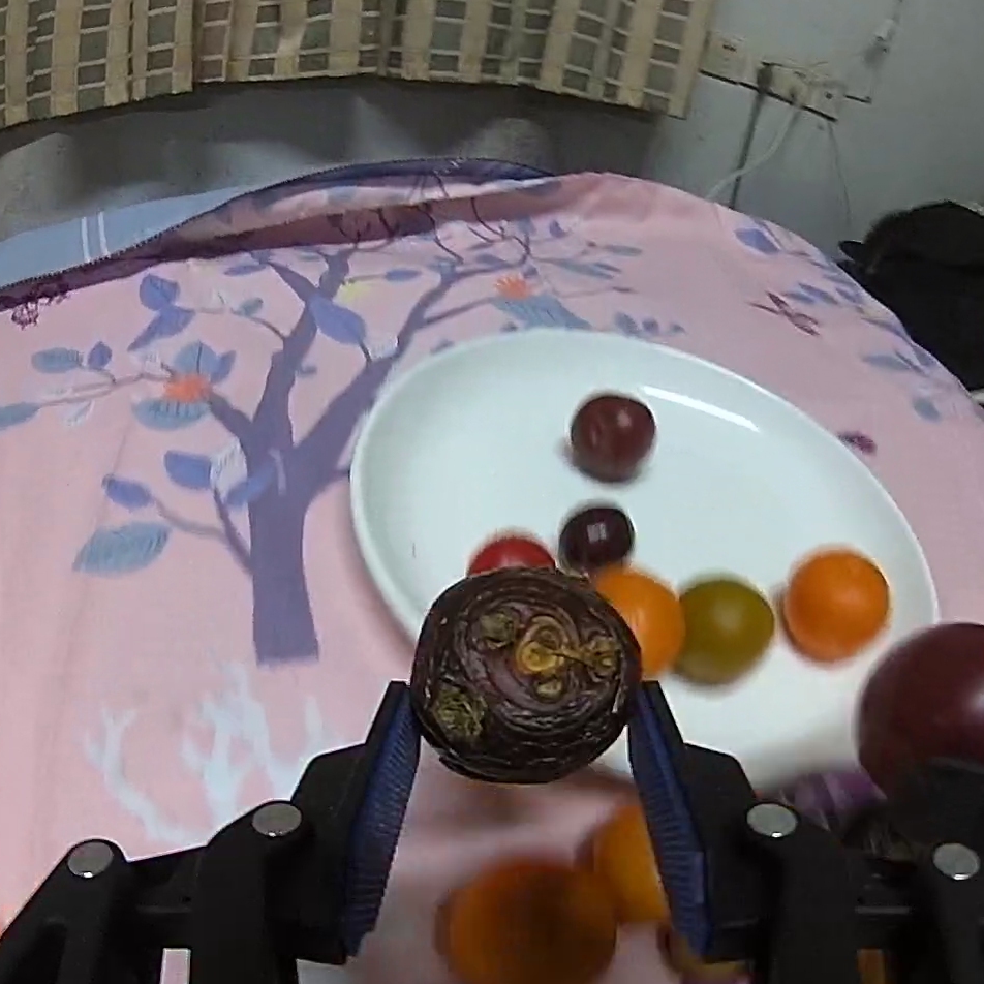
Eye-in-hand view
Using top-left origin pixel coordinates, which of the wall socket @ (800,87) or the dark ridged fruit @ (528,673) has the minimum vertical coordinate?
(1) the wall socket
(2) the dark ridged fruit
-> (1) the wall socket
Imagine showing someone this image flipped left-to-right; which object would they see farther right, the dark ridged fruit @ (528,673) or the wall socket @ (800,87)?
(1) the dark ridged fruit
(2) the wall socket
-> (1) the dark ridged fruit
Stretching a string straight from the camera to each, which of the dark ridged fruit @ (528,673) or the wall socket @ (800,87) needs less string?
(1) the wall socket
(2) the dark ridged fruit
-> (2) the dark ridged fruit
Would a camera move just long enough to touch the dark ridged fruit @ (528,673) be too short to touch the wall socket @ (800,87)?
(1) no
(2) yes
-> (2) yes
